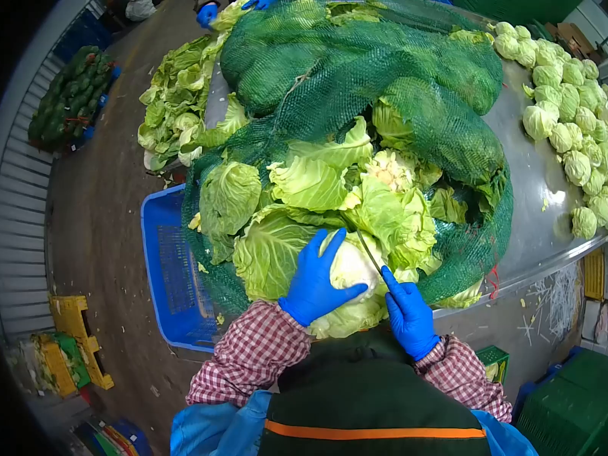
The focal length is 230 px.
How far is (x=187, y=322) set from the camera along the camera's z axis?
33.65 inches

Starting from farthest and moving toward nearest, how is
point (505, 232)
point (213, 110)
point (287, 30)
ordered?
point (213, 110), point (287, 30), point (505, 232)

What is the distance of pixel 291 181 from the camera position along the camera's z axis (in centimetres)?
44.8

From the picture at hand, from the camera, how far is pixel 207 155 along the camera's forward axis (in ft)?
1.656

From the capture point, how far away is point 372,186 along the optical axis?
1.268ft

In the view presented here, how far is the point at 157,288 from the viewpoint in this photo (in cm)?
77.4

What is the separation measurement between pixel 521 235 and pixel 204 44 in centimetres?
125.4

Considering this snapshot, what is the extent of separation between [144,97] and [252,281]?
1.138 metres

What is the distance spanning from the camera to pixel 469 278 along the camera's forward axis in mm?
354

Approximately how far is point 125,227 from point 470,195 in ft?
7.084

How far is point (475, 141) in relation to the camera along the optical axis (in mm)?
321

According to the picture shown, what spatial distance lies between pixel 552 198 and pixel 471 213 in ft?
1.324

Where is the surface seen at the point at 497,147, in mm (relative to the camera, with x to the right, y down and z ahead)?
(383, -166, 327)

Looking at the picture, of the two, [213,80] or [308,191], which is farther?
[213,80]

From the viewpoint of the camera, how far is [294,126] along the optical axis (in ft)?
1.392

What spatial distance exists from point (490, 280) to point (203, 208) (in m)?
0.700

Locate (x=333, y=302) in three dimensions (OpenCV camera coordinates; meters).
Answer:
(0.040, 0.107, 0.323)

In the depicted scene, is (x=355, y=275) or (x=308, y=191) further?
(x=308, y=191)

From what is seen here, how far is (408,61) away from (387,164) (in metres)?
0.199

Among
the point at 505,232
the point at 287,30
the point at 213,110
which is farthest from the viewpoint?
the point at 213,110

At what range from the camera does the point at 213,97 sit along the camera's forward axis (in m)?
0.564

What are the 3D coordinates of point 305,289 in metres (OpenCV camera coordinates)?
(0.001, 0.088, 0.327)

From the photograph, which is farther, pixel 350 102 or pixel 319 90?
pixel 319 90
